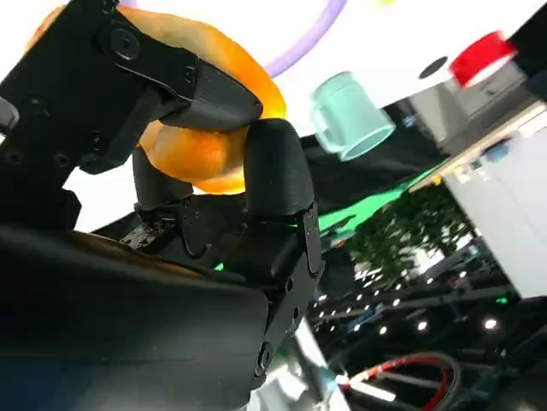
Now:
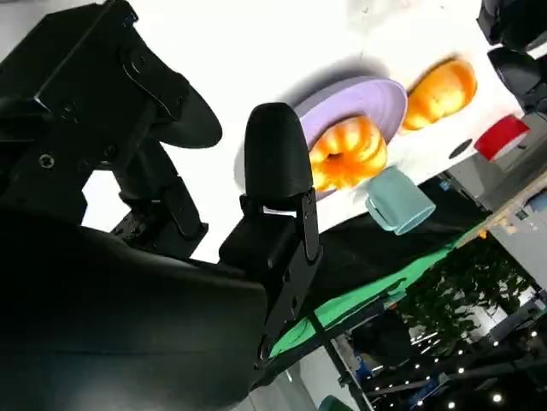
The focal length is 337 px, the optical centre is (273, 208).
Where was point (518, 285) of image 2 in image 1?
[459, 231]
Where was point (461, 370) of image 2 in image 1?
[396, 302]
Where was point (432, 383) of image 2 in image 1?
[369, 311]
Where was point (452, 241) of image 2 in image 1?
[406, 181]
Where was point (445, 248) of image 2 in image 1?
[399, 188]
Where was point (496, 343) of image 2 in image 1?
[429, 281]
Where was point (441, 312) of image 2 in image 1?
[387, 251]
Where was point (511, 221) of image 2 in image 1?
[465, 169]
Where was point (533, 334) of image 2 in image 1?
[462, 274]
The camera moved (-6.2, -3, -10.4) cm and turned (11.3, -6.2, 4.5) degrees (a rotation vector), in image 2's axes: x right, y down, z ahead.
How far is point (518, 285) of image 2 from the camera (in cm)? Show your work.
Match in image 1: (459, 231)
Lens distortion: small
Corrected for the turn = (459, 231) rotated by (-11.3, 6.2, -4.5) degrees = (521, 286)
Parallax in x = 521 - 518 = 3 px, too small to triangulate
Depth by eye: about 367.1 cm
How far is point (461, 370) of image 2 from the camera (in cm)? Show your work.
Match in image 1: (396, 302)
Lens distortion: small
Corrected for the turn = (396, 302) rotated by (-11.3, 6.2, -4.5) degrees = (462, 373)
Parallax in y = 373 - 370 = 3 px, too small to triangulate
Depth by eye: about 521.7 cm
